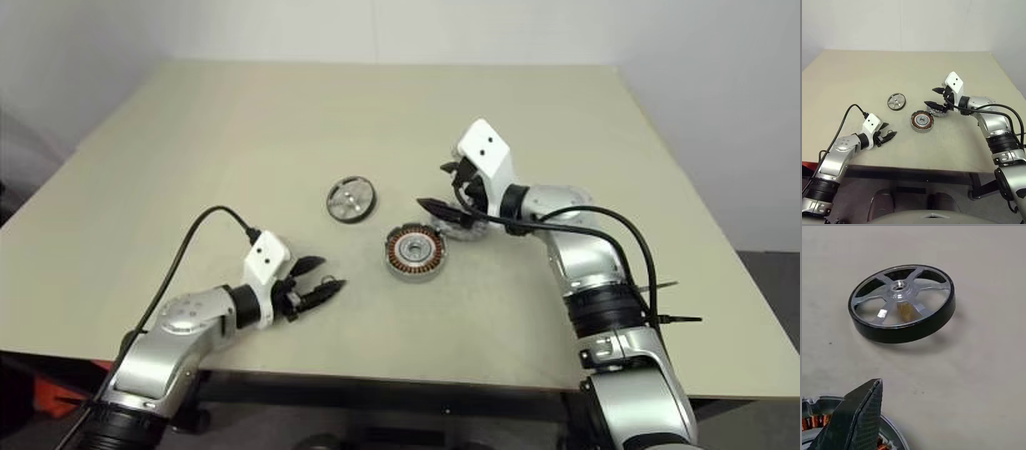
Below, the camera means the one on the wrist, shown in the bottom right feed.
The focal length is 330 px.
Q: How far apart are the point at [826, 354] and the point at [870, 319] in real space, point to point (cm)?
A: 3.9 cm
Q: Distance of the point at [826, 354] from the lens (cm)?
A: 21.8 cm
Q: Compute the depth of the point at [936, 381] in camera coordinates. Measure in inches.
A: 8.0 in
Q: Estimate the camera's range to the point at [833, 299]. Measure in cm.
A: 25.3 cm
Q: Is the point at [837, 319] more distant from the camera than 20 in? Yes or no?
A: no
